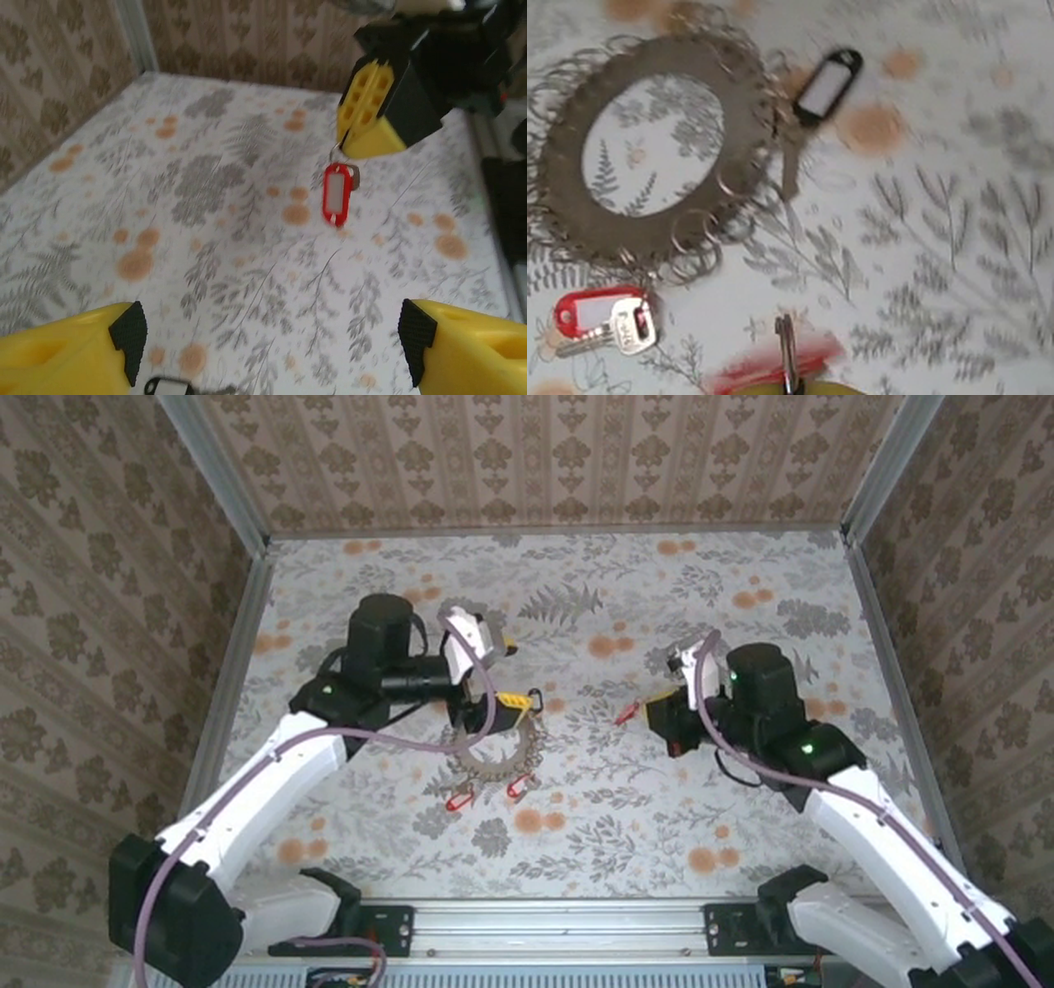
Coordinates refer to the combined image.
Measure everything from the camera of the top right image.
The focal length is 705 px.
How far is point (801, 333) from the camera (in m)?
0.301
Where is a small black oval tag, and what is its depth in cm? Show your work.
Pixel: (828, 82)
Opposite edges: (801, 125), (854, 49)
Size in pixels = √((854 - 801)² + (125 - 49)²) = 93 px
Actual size ≈ 4.9 cm
Depth = focal length × actual size / size in pixels = 705 × 4.9 / 93 = 37.1 cm
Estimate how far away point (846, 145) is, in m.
0.336
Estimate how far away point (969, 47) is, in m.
0.339
